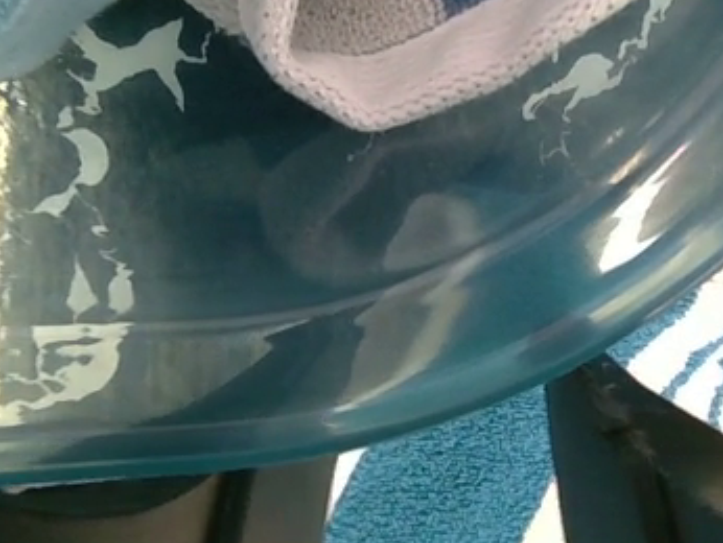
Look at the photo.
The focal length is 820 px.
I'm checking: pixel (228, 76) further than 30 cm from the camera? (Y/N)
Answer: N
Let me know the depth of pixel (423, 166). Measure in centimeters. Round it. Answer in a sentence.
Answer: The range from the camera to pixel (423, 166) is 15 cm.
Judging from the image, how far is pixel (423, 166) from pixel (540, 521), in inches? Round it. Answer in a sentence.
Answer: The direct distance between pixel (423, 166) and pixel (540, 521) works out to 3 in.
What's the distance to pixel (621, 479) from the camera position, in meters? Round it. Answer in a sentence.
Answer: The estimated depth of pixel (621, 479) from the camera is 0.08 m.
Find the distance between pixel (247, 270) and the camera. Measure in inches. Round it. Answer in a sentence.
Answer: Relative to the camera, pixel (247, 270) sits at a depth of 6 in.
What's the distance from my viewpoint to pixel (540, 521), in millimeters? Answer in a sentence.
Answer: The range from the camera to pixel (540, 521) is 182 mm.
